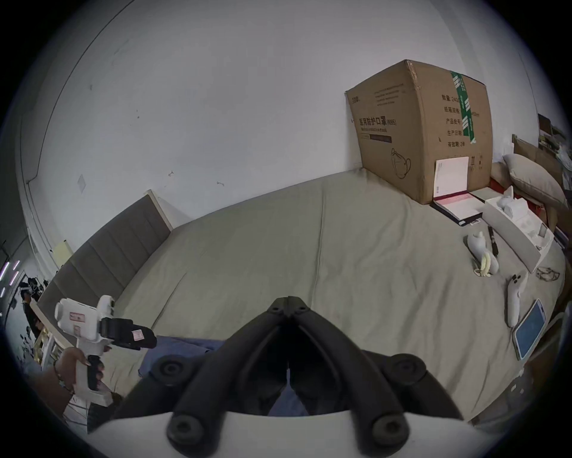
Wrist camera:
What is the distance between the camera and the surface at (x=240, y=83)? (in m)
0.717 m
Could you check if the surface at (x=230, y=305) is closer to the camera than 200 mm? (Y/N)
N
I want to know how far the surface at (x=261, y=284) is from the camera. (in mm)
415 mm
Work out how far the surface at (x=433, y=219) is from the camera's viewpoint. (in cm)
39.2 cm
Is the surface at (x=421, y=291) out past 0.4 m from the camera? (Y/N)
N
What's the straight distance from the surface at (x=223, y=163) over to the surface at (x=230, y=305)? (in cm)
88.6 cm
